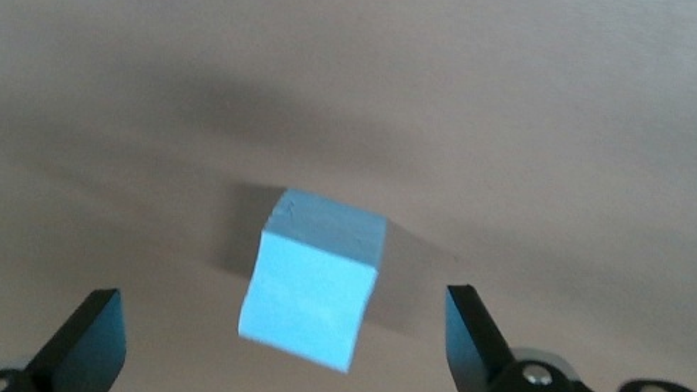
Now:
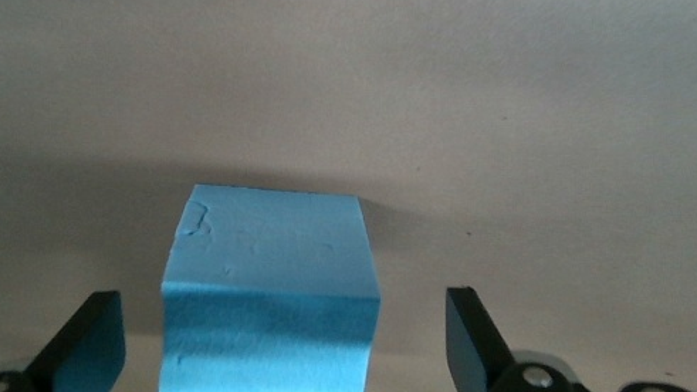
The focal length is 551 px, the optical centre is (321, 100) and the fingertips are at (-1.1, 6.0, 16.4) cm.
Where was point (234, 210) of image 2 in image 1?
[308, 207]
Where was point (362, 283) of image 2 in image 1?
[370, 260]
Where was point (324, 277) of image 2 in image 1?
[350, 252]
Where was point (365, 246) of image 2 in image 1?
[380, 244]
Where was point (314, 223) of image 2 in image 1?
[353, 224]
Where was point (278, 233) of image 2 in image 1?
[331, 224]
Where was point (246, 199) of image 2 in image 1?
[317, 203]
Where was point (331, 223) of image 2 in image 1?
[364, 228]
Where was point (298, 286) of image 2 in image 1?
[334, 252]
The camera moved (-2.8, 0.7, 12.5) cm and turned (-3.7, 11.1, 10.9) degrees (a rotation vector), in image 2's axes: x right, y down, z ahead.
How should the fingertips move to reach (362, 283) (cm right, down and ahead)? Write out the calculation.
Same point in image 1: (370, 260)
Lens distortion: small
Without the rotation = (370, 260) rotated by (3.7, -11.1, -10.9) degrees = (289, 220)
Parallax in x = 289 - 362 = -73 px
Pixels from centre = 289 - 321 = -32 px
Depth = (focal length · move right - pixels from centre · move ahead) / parallax = (551 · (-2.8) - (-32) · 12.5) / (-73) = (-1542.8 - (-400)) / (-73) = -1142.8 / (-73) = 15.7 cm
Right of the camera = (x - centre x) · depth / focal length = (362 - 321) · 15.7 / 551 = 1.2 cm
Down from the camera = (y - centre y) · depth / focal length = (283 - 100) · 15.7 / 551 = 5.2 cm
From the fingertips = (right, down, depth) - fingertips = (1.2, 5.2, 15.7) - (-1.1, 6.0, 16.4) = (2.3, -0.8, -0.7) cm
Between the fingers? maybe
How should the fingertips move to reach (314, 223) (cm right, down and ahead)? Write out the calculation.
Same point in image 1: (353, 224)
Lens distortion: small
Without the rotation = (353, 224) rotated by (3.7, -11.1, -10.9) degrees = (266, 190)
Parallax in x = 266 - 314 = -48 px
Pixels from centre = 266 - 321 = -55 px
Depth = (focal length · move right - pixels from centre · move ahead) / parallax = (551 · (-2.8) - (-55) · 12.5) / (-48) = (-1542.8 - (-687.5)) / (-48) = -855.3 / (-48) = 17.8 cm
Right of the camera = (x - centre x) · depth / focal length = (314 - 321) · 17.8 / 551 = -0.2 cm
Down from the camera = (y - centre y) · depth / focal length = (223 - 100) · 17.8 / 551 = 4.0 cm
From the fingertips = (right, down, depth) - fingertips = (-0.2, 4.0, 17.8) - (-1.1, 6.0, 16.4) = (0.9, -2.0, 1.4) cm
Between the fingers? no
